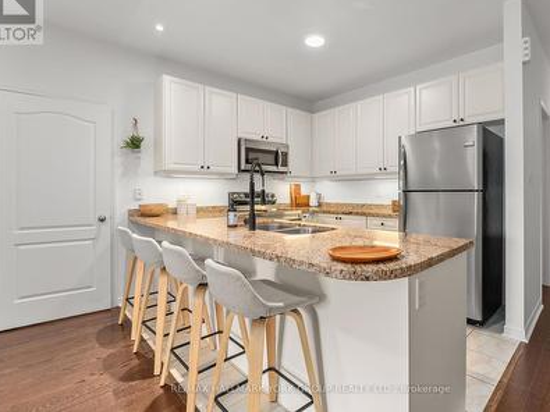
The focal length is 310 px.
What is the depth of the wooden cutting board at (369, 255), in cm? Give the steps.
Edges: (328, 253), (401, 253)
Physical span ≈ 26.6 cm
Span in the image = 401 − 328 = 73 px
Depth = focal length × physical span ÷ span in the image = 310 × 26.6 ÷ 73 = 113.0 cm
